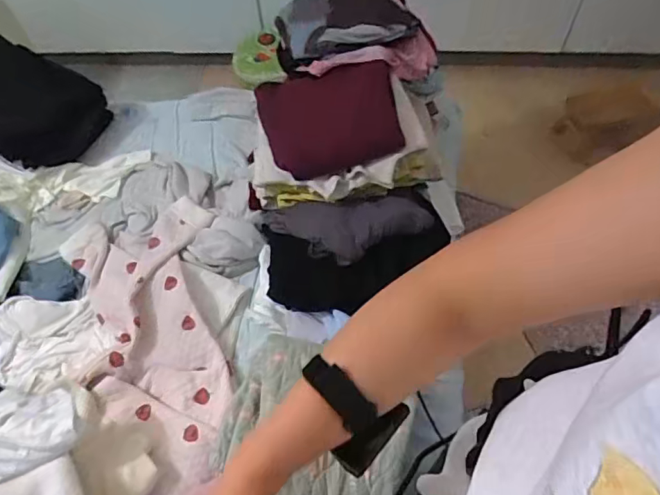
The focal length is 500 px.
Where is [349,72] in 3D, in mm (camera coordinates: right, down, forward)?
(37, -355, 1042)

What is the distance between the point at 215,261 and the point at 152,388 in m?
0.302

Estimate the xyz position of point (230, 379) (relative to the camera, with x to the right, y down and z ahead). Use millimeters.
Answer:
(-202, 269, 985)

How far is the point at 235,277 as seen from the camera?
3.742 feet

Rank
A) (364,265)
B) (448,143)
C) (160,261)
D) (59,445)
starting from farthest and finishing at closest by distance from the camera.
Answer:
(448,143), (160,261), (364,265), (59,445)

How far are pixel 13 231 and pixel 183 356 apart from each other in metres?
0.549

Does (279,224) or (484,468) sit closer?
(484,468)

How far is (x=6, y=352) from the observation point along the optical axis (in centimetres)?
101.8

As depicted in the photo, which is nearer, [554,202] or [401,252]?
[554,202]

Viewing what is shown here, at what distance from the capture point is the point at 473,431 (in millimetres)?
465

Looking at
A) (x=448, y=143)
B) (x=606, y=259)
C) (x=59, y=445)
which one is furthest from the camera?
(x=448, y=143)

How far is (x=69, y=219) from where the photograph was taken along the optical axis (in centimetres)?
121.8

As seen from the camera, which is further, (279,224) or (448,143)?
(448,143)

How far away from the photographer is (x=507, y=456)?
1.200ft

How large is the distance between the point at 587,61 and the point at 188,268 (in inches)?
54.05

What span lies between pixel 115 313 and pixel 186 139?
1.689 ft

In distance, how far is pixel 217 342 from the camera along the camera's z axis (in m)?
1.037

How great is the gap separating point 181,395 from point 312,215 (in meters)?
0.449

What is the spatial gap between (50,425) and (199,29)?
4.864ft

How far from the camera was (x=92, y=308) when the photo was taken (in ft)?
3.550

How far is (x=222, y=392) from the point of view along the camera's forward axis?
973mm

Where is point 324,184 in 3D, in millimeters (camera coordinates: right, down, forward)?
(-13, -122, 983)

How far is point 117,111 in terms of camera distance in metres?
1.377
